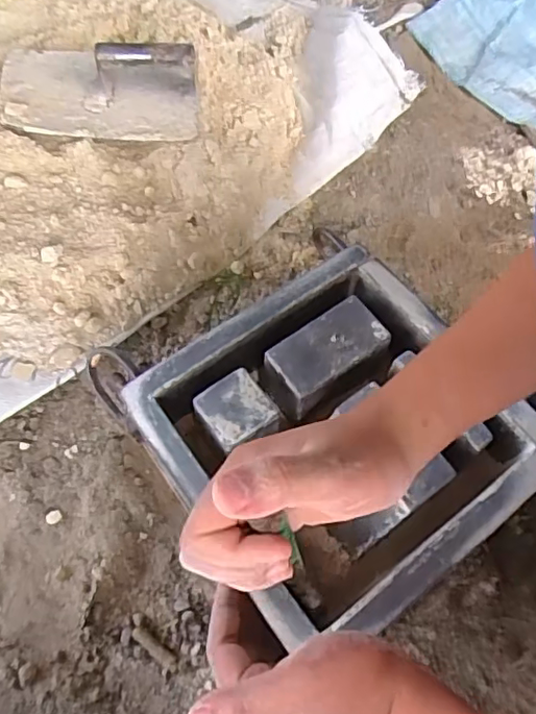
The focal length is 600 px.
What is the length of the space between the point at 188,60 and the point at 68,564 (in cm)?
51.0

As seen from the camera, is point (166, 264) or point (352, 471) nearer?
point (352, 471)

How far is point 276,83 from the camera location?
741mm

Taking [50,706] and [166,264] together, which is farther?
[166,264]

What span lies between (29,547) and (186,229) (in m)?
0.337

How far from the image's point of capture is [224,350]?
47.3cm

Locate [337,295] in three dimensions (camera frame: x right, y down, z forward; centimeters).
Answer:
(6.0, -5.4, 51.4)

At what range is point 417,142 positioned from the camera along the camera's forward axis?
75.6cm

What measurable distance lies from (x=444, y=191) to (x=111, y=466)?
0.498 m

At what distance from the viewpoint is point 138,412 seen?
1.474 feet

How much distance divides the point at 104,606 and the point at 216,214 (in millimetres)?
394

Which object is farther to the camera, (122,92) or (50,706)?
(122,92)

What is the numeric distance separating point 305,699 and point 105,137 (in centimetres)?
57.0

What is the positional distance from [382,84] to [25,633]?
2.352 ft

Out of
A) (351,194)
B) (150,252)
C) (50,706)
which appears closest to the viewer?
(50,706)

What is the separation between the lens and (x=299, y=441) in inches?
11.79

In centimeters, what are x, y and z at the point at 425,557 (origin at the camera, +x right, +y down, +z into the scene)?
(10.5, 13.2, 40.6)

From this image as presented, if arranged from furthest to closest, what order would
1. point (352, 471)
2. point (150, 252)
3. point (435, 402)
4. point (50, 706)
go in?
point (150, 252), point (50, 706), point (435, 402), point (352, 471)

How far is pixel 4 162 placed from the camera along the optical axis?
637mm

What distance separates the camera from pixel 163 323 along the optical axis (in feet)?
1.995

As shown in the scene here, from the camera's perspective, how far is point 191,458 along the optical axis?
1.435ft

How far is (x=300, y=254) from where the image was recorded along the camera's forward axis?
25.52 inches

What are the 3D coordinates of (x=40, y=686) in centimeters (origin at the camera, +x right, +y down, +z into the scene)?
(-17.2, 24.7, 47.4)
